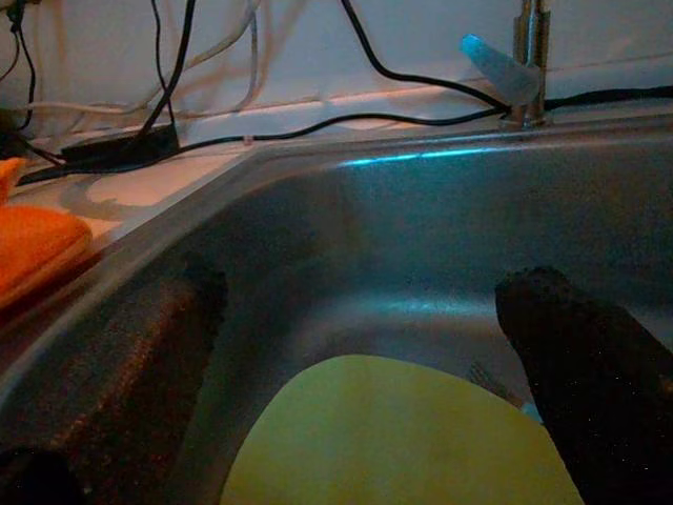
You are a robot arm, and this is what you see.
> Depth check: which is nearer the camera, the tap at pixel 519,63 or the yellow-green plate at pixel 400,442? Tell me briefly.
The yellow-green plate, by the look of it.
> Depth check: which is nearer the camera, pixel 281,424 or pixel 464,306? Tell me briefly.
Pixel 281,424, by the look of it.
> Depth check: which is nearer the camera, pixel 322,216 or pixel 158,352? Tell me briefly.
Pixel 158,352, by the look of it.
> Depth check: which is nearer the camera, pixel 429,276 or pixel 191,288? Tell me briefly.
Pixel 191,288, by the look of it.
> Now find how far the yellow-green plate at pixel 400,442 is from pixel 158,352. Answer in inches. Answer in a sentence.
It comes to 9.9 inches.
